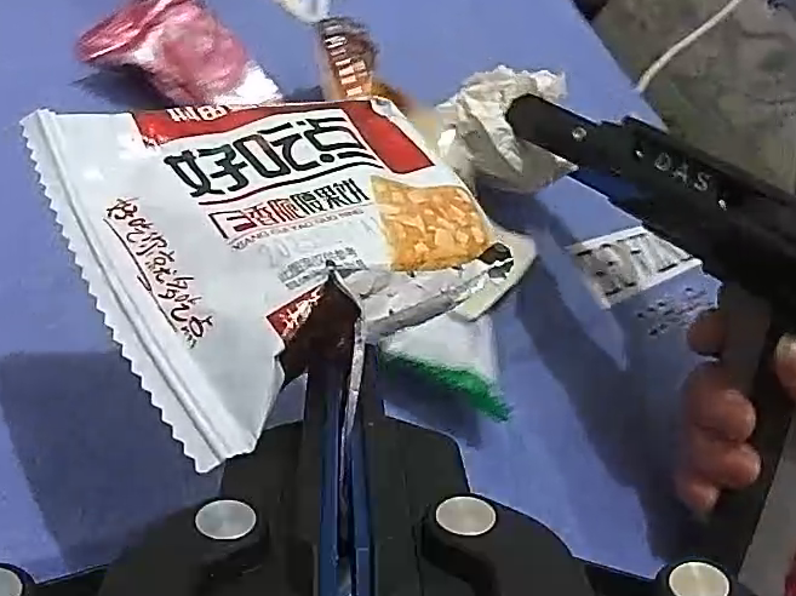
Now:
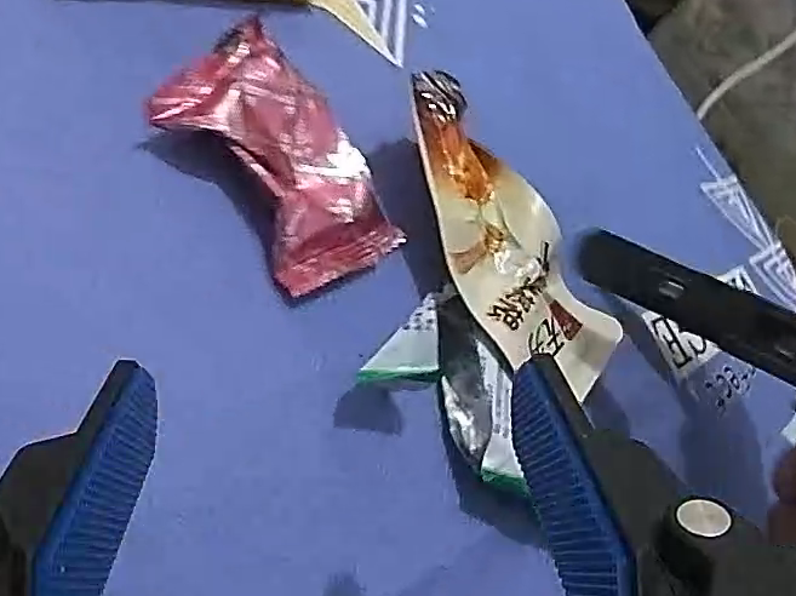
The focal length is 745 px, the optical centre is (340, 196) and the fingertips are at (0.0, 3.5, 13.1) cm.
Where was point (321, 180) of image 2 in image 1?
[236, 105]
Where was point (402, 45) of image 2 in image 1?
[324, 10]
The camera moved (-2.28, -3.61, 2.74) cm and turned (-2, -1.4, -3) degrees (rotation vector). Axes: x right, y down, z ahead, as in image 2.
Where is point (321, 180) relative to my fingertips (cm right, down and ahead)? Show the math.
Same point in image 1: (236, 105)
Lens distortion: small
Without the rotation = (236, 105) rotated by (2, 1.4, 3) degrees = (260, 74)
Disparity in y = 74 - 180 = -106 px
Pixels from centre = 74 - 196 = -122 px
Depth = (focal length * move down - pixels from centre * move ahead) / disparity = (745 * (-3.61) - (-122) * 2.74) / (-106) = (-2689.45 - (-334.28)) / (-106) = -2355.17 / (-106) = 22.2 cm
Right of the camera = (x - centre x) * depth / focal length = (321 - 340) * 22.2 / 745 = -0.6 cm
Down from the camera = (y - centre y) * depth / focal length = (180 - 196) * 22.2 / 745 = -0.5 cm
Offset = (right, down, depth) - fingertips = (-0.6, -0.5, 22.2) - (0.0, 3.5, 13.1) = (-0.6, -4.0, 9.1) cm
If I closed now, would that point be between the fingertips? no
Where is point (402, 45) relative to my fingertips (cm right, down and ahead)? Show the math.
Same point in image 1: (324, 10)
Lens distortion: small
Without the rotation = (324, 10) rotated by (2, 1.4, 3) degrees = (353, -18)
Disparity in y = -18 - 45 = -63 px
Pixels from centre = -18 - 196 = -214 px
Depth = (focal length * move down - pixels from centre * move ahead) / disparity = (745 * (-3.61) - (-214) * 2.74) / (-63) = (-2689.45 - (-586.36)) / (-63) = -2103.09 / (-63) = 33.4 cm
Right of the camera ~ 2.8 cm
Down from the camera ~ -6.9 cm
Offset = (right, down, depth) - fingertips = (2.8, -6.9, 33.4) - (0.0, 3.5, 13.1) = (2.8, -10.4, 20.3) cm
If I closed now, would that point be between the fingertips? no
